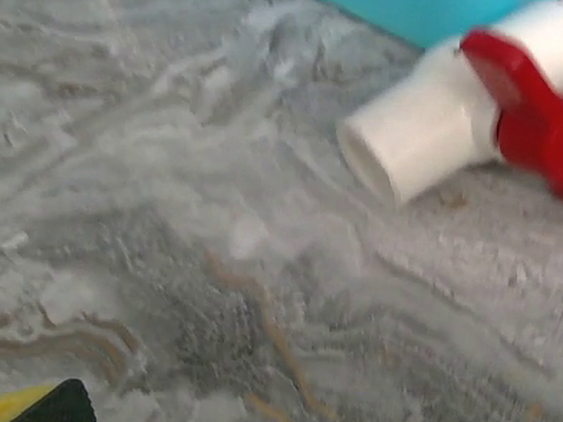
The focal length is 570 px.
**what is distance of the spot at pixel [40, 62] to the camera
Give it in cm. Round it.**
23 cm.

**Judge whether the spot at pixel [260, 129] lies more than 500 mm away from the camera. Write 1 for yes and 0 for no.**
0

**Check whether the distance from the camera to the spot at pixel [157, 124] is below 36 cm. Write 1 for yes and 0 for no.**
1

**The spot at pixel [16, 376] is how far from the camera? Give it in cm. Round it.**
16 cm.

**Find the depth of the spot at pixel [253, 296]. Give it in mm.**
165 mm.

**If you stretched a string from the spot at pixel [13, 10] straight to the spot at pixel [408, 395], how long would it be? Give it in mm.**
230 mm.

